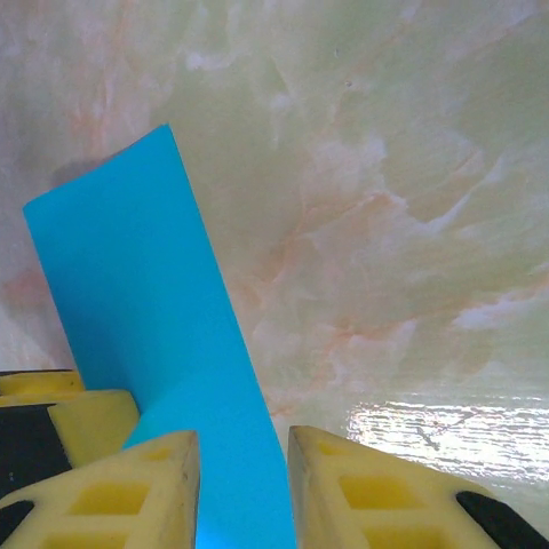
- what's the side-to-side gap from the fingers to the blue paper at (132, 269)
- 4.3 centimetres to the left.
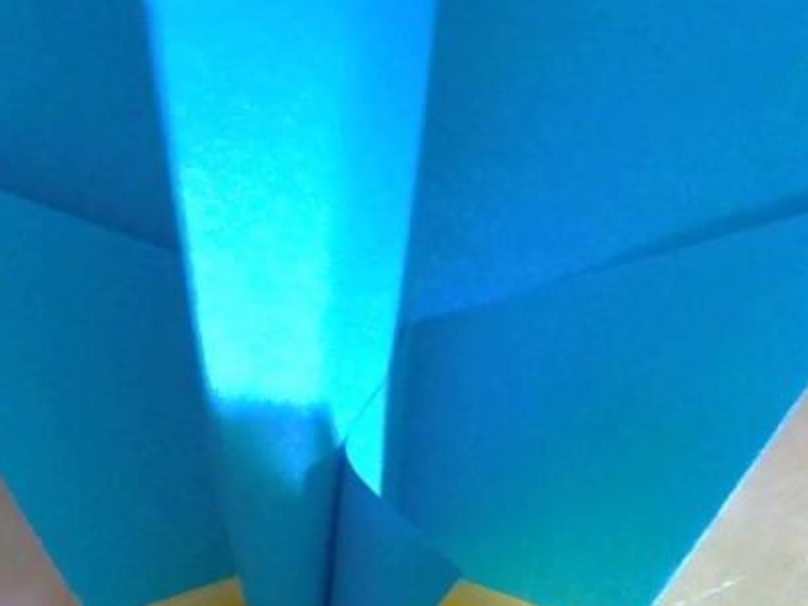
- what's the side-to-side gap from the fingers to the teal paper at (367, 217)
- 0.2 centimetres to the right.
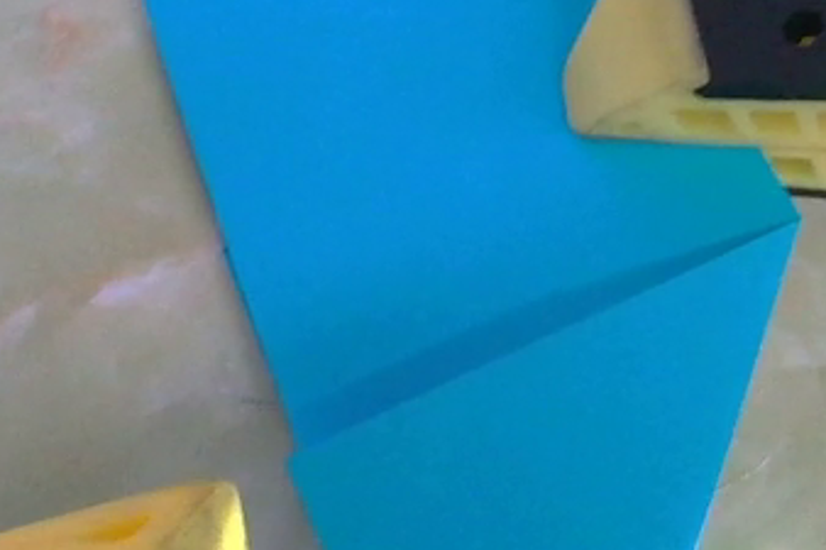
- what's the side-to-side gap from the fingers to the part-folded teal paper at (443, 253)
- 1.8 centimetres to the left.
